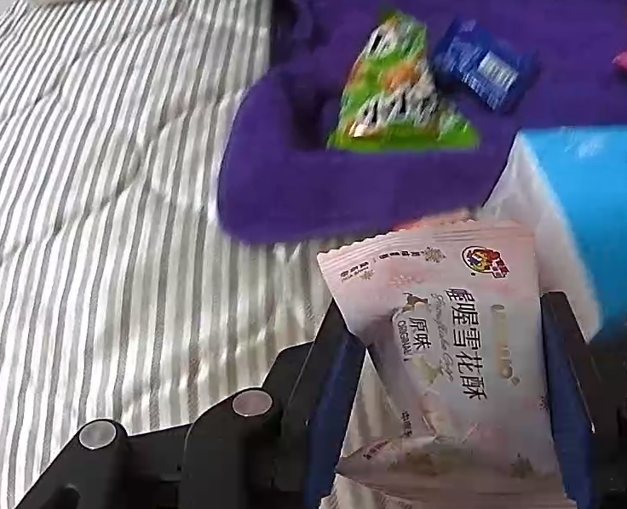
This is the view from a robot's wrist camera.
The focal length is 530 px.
> the camera and pixel 543,380 less than 0.2 meters apart? Answer yes or no.
yes
> What's the camera depth reading for pixel 200,128 in m? A rough figure will do.
0.27
> Please tell me whether pixel 498,203 or pixel 537,460 is farther from the camera.
pixel 498,203
> which is nearer, pixel 313,212 or pixel 328,45
pixel 313,212
> From the camera, how far is pixel 284,485 in m? A rough figure will do.
0.07
> If you measured straight from pixel 313,212 to pixel 543,380 with a ruler, what would you get in m? A rough figure will do.
0.14
> Measure pixel 537,460 to pixel 498,203, straight line. Use m. A rough figure will do.
0.14
